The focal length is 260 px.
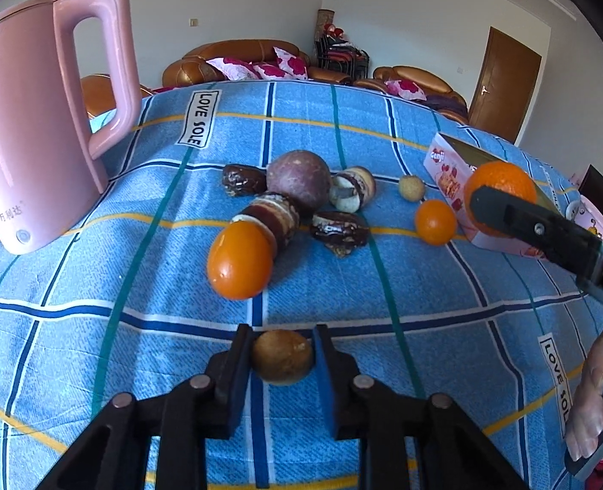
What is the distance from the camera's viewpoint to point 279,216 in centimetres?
14.8

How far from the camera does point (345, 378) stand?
0.258ft

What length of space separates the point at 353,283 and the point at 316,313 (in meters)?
0.032

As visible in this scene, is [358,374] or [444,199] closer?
[358,374]

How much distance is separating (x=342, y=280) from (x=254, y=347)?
0.074 m

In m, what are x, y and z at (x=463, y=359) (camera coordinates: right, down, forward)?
(0.097, 0.065, 0.121)

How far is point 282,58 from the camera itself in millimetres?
2393

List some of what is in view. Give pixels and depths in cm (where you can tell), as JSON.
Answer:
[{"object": "blue checked cloth", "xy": [76, 338], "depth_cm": 9.2}, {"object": "tall pink kettle", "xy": [33, 124]}, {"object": "purple passion fruit", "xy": [299, 180], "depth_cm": 16.3}, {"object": "tin", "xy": [445, 162], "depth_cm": 24.7}, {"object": "smooth orange fruit", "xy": [240, 261], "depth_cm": 12.5}, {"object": "small brown longan", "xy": [283, 362], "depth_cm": 9.7}]

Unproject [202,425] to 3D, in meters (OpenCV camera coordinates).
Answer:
(-0.027, 0.050, 0.056)

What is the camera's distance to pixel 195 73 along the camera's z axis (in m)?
1.713

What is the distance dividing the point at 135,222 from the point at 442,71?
4420 mm

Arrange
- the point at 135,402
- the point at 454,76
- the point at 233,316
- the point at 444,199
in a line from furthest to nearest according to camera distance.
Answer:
the point at 454,76 > the point at 444,199 > the point at 233,316 > the point at 135,402

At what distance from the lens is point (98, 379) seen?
8.3cm

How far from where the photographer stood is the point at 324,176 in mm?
172

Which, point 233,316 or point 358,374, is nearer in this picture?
point 358,374

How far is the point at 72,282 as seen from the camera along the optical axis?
11.9cm

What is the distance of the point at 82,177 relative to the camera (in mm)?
164

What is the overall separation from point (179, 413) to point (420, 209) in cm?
20.1
